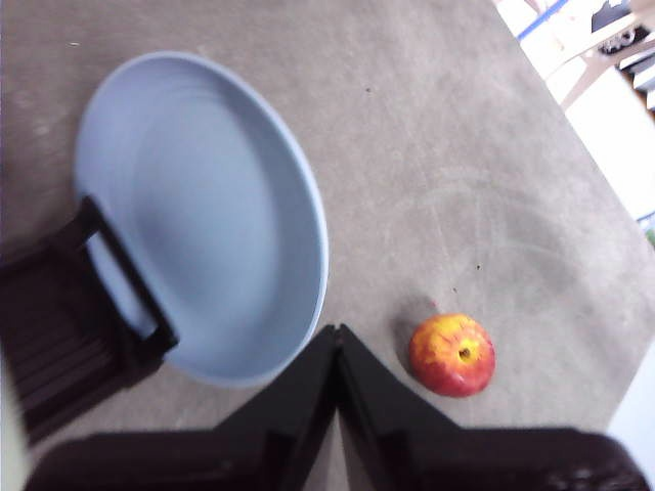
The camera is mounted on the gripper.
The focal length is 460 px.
the blue plate located at (199, 176) lateral displacement from the gripper axis: Left by 0.09 m
the apple located at (451, 348) sideways distance from gripper: Right by 0.10 m
end effector advance needed to reach the blue plate located at (199, 176): 0.19 m
TCP to the apple located at (451, 348) along tool axis: 0.24 m
